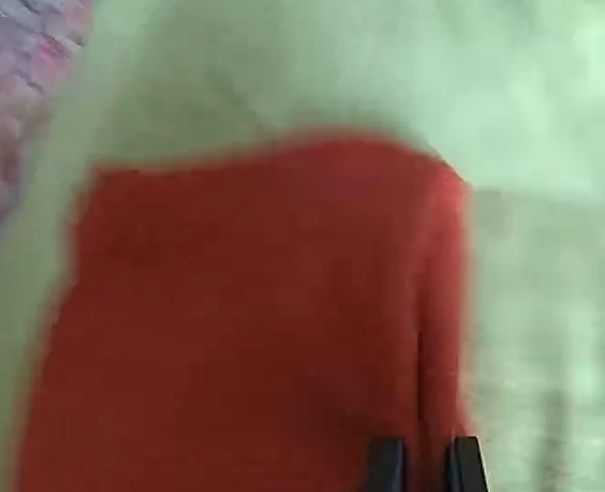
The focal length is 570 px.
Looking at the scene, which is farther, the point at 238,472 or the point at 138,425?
the point at 138,425

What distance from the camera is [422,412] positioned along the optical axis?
0.126m

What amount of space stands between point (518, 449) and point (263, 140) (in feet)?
0.572

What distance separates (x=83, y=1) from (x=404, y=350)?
0.564m

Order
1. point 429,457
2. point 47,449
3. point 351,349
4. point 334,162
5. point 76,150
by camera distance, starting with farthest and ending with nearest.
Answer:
point 76,150
point 47,449
point 334,162
point 351,349
point 429,457

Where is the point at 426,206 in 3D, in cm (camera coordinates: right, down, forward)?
(3.1, -1.0, 14.4)

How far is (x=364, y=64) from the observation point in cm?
22.6

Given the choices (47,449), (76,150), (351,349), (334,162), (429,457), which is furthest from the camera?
(76,150)

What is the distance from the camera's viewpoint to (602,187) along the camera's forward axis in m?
0.153

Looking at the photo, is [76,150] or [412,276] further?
[76,150]

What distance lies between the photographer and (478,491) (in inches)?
3.51

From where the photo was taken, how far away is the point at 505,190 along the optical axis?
6.95 inches

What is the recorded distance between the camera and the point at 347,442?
0.424 ft

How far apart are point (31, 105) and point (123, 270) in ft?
1.338

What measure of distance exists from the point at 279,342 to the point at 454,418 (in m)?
0.054

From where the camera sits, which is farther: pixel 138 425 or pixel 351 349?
pixel 138 425

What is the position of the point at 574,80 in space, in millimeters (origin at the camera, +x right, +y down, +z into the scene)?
(84, -55, 162)

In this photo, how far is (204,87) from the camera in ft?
1.046

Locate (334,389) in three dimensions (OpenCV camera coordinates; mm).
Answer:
(7, 35, 137)

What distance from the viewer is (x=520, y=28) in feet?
0.585

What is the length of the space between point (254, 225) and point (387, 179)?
0.053 m

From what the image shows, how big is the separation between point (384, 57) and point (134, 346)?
0.479 ft

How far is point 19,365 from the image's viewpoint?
0.400 m
